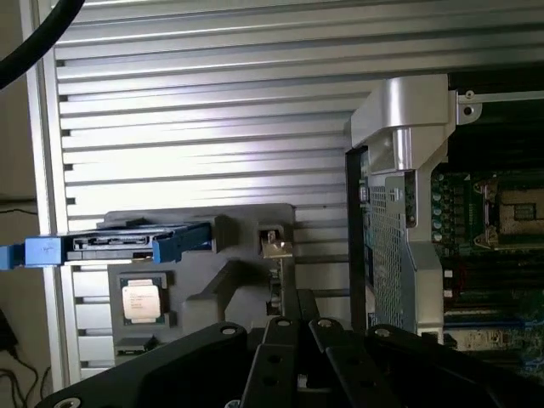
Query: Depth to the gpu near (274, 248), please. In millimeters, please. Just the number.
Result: 255
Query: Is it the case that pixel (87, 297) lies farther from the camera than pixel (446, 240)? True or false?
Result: True.
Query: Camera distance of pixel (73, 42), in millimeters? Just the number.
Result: 381
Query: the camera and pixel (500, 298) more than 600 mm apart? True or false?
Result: False.
